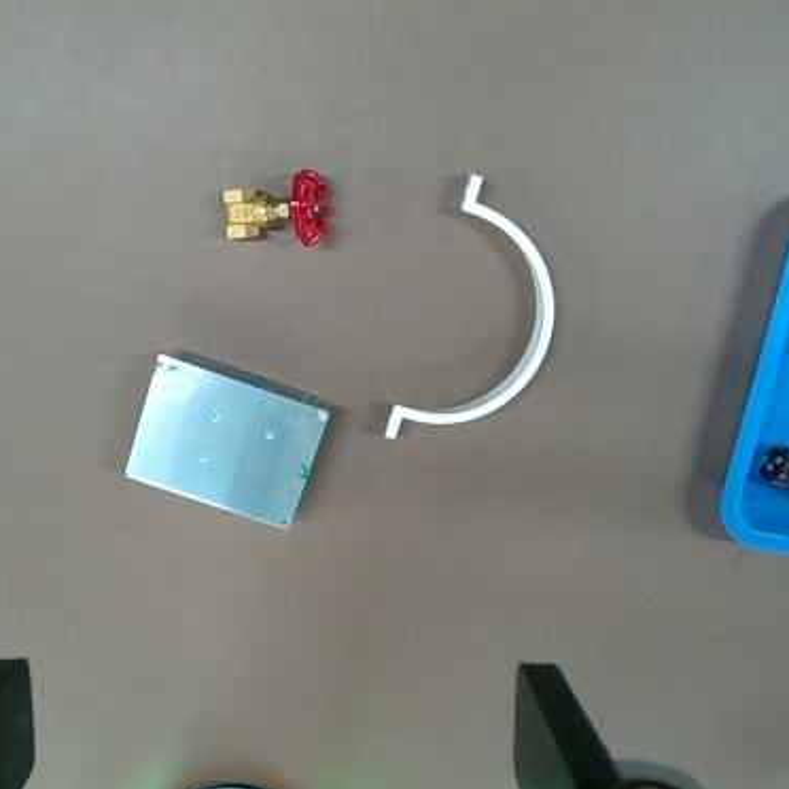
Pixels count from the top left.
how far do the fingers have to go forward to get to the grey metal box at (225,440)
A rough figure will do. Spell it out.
seventeen inches
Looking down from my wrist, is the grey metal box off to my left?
yep
